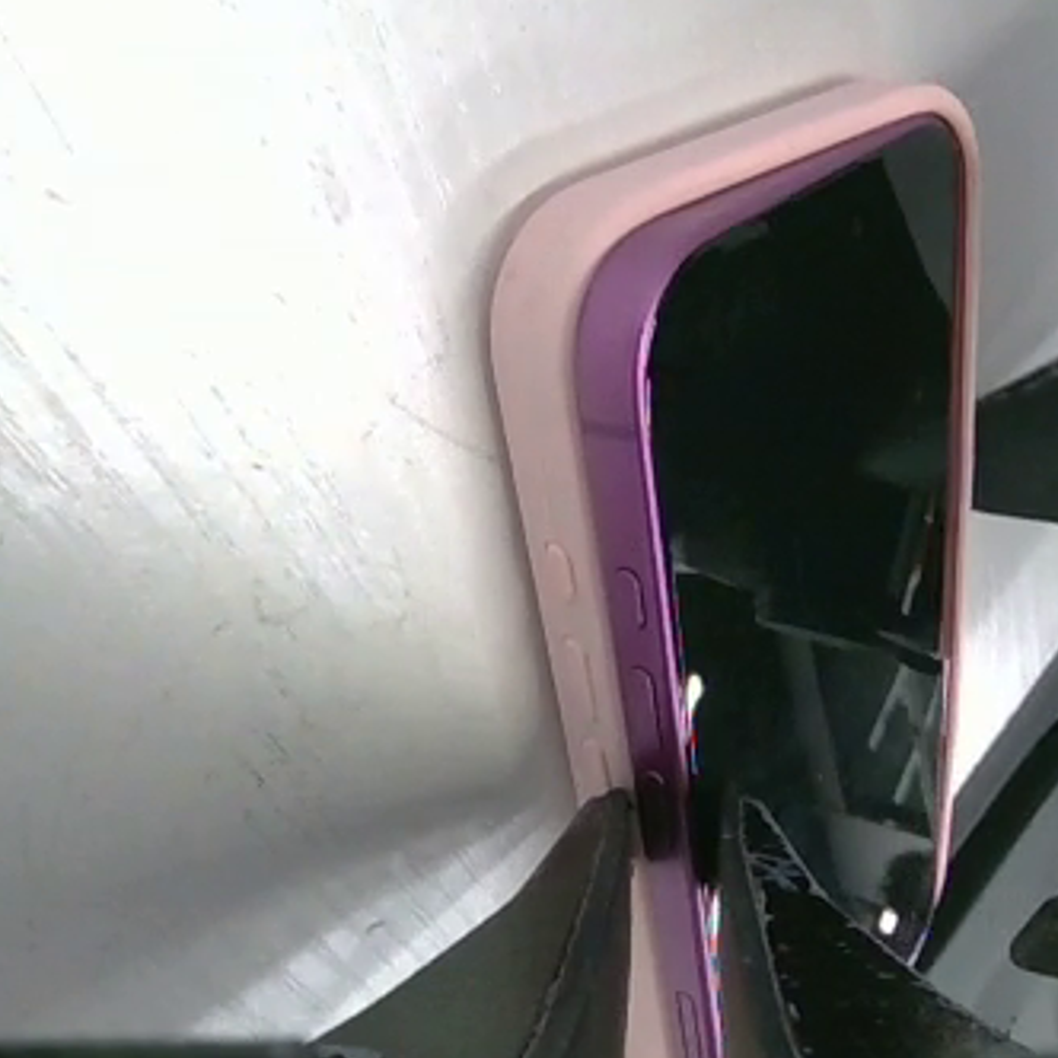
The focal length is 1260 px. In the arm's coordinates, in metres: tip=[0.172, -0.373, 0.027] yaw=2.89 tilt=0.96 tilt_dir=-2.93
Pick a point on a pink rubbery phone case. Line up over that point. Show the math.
Pink rubbery phone case: pixel (591, 262)
Spot straight below the gripper: (671, 823)
Error right in the image ~ -0.005 m
Error up in the image ~ 0.065 m
Image right, in the arm's axes = (cos(yaw), sin(yaw)) = (cos(2.89), sin(2.89)) = (-0.969, 0.249)
Image up, in the arm's axes = (-sin(yaw), cos(yaw)) = (-0.249, -0.969)
Move = error right * image right + error up * image up = -0.005 * (-0.969, 0.249) + 0.065 * (-0.249, -0.969) = (-0.011, -0.064) m
Target = tip + move = (0.172, -0.373) + (-0.011, -0.064) = (0.161, -0.437) m
Distance to move = sqrt((-0.011)**2 + (-0.064)**2) = 0.065 m
Lined up already (within 0.02 m)? 0.065 >= 0.02, so no
